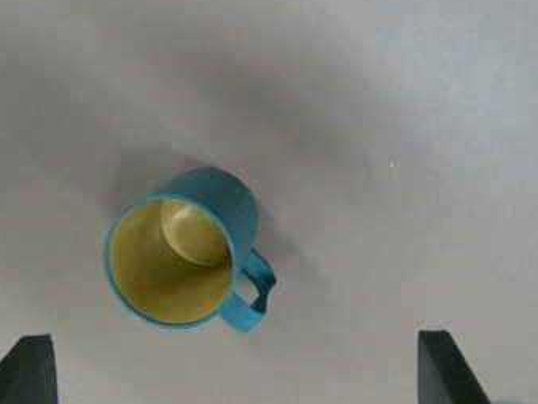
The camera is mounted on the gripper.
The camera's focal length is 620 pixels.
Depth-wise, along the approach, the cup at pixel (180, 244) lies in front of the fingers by 0.28 m.
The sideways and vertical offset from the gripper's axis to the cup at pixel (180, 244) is 0.06 m left and 0.06 m down.
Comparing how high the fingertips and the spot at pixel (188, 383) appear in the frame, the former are higher.
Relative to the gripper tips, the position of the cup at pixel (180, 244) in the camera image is higher.
